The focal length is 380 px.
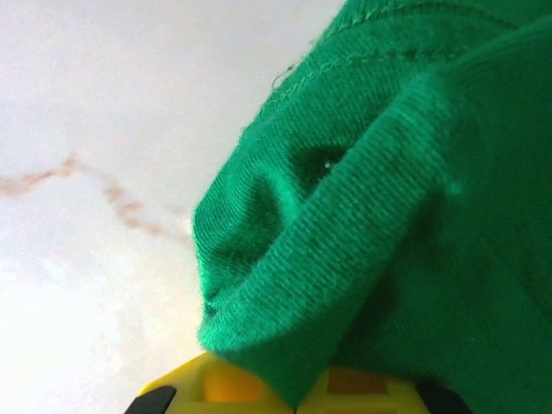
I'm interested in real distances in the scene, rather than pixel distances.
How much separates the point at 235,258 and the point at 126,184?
4.2 cm

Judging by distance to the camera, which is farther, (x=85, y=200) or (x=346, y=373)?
(x=85, y=200)

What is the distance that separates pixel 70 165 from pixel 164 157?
0.027 meters

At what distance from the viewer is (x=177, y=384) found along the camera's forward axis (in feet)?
0.216

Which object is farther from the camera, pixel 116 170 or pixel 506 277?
pixel 116 170

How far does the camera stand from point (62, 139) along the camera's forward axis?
102 millimetres

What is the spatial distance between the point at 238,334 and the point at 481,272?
46 millimetres

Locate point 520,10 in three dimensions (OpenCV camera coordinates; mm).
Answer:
(48, -38, 72)

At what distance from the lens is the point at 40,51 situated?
9.9 centimetres

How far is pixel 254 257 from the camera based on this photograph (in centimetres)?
7.6

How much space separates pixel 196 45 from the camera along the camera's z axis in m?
0.090

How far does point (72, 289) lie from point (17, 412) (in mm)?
49

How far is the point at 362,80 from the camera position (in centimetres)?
6.7

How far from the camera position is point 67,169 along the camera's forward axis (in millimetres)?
103

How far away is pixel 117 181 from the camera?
101 mm

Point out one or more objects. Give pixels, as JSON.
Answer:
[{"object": "t-shirt", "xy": [445, 163]}]

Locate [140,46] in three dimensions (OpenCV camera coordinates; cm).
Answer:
(-3.3, -3.9, 9.3)
